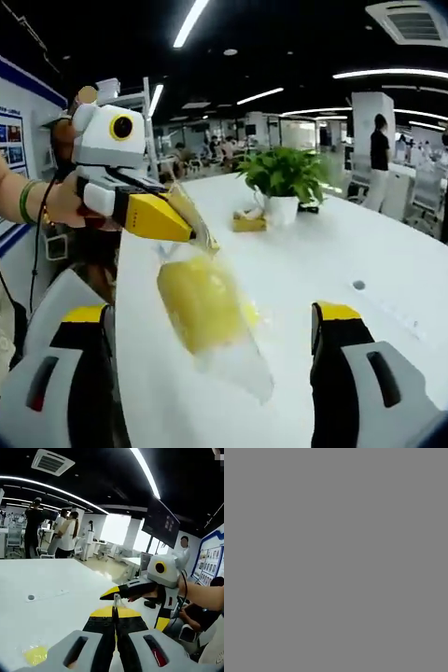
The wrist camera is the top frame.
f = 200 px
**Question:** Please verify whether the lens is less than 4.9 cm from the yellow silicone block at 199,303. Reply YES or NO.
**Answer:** NO

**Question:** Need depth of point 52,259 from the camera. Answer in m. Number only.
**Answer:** 1.453

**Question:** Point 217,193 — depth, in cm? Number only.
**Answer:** 134.5

